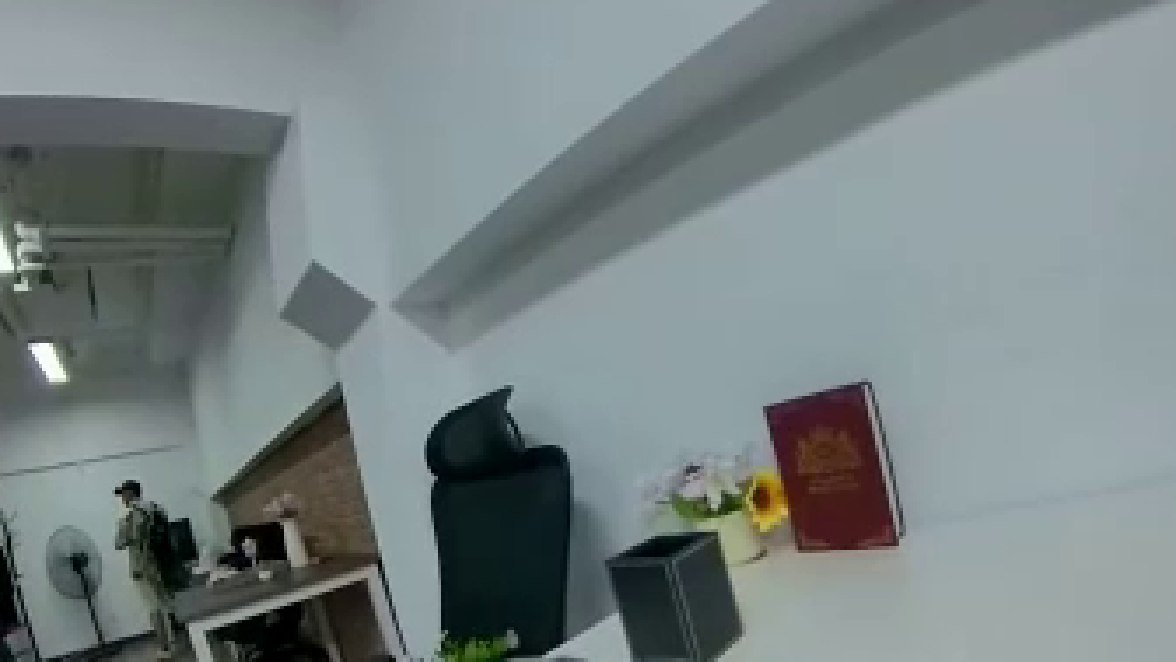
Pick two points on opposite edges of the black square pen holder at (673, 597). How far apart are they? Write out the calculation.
Physical size ~ 10.9 cm
Edges: (623, 616), (728, 586)
Size in pixels = sqrt((728 - 623)**2 + (616 - 586)**2) = 109 px
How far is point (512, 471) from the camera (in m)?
1.07
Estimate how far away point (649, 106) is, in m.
0.78
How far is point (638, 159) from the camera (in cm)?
94.0
